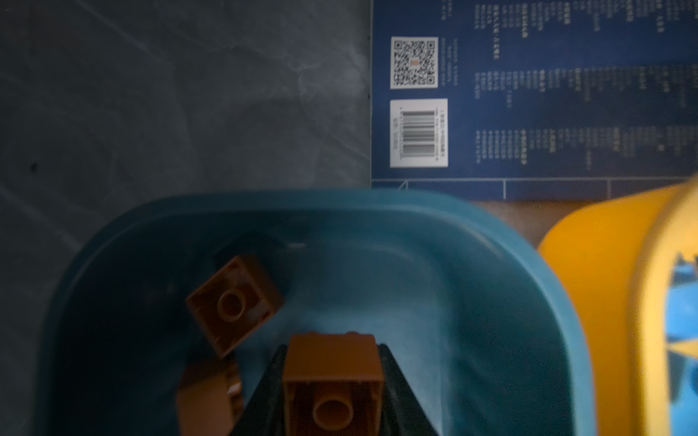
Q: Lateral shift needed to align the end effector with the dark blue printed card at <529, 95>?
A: The off-center distance of the dark blue printed card at <529, 95> from the gripper centerline is 9.7cm right.
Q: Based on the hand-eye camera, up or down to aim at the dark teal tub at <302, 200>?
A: In the gripper's camera frame, the direction toward the dark teal tub at <302, 200> is up.
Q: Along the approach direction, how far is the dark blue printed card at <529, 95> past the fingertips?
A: Moving straight along its axis, the tool tip reaches the level of the dark blue printed card at <529, 95> after 7.4cm.
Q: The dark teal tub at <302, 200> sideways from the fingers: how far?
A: The lateral offset of the dark teal tub at <302, 200> from the gripper fingertips is 1.1cm left.
